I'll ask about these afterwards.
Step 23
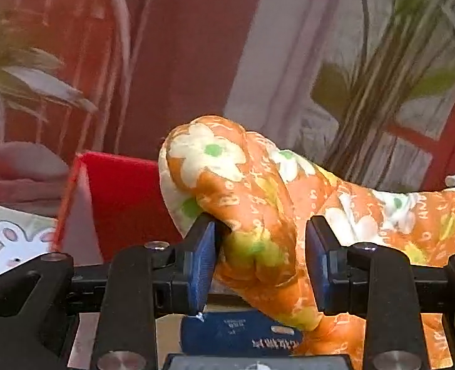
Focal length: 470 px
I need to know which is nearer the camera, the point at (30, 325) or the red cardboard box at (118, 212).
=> the point at (30, 325)
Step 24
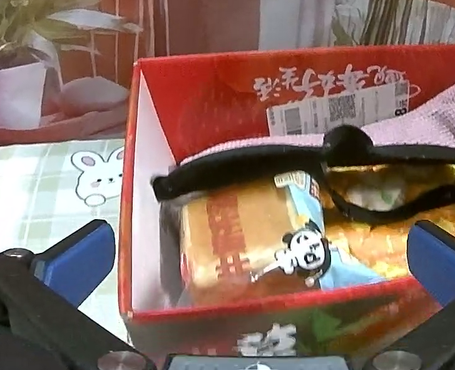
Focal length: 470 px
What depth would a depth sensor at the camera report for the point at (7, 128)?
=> 54 centimetres
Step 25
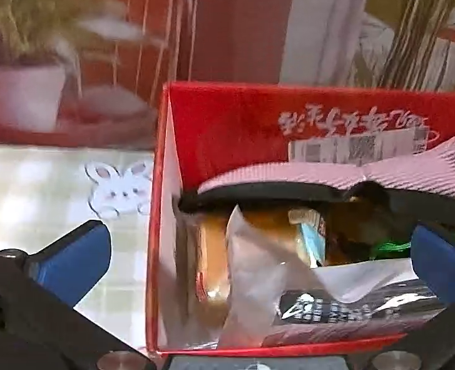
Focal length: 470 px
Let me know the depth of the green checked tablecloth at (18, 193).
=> 42 centimetres
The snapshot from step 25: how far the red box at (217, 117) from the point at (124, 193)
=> 13 centimetres
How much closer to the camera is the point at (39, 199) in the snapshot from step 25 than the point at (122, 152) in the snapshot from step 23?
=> 8 centimetres
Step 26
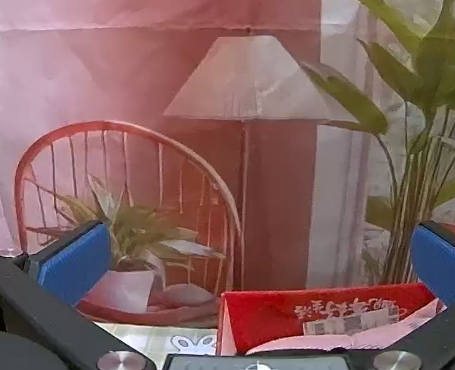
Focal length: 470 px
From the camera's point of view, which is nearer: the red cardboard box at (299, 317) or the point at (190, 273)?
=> the red cardboard box at (299, 317)
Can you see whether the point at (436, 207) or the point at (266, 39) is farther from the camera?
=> the point at (436, 207)
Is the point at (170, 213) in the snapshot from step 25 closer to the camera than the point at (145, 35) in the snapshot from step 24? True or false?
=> true
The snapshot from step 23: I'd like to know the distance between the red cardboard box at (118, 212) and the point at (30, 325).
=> 26 centimetres
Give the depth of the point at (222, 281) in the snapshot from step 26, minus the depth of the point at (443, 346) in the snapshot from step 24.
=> 70 centimetres
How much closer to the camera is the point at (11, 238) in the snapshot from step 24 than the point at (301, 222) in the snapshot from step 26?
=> 35 centimetres
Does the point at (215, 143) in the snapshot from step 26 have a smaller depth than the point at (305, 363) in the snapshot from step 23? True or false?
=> false
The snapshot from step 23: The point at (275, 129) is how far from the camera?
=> 52 centimetres
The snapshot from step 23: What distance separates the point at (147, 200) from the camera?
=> 33 centimetres
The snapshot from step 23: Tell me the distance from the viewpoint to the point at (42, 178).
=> 50 centimetres
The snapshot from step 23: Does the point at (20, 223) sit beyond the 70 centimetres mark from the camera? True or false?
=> false
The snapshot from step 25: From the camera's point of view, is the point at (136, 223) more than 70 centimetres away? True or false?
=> false
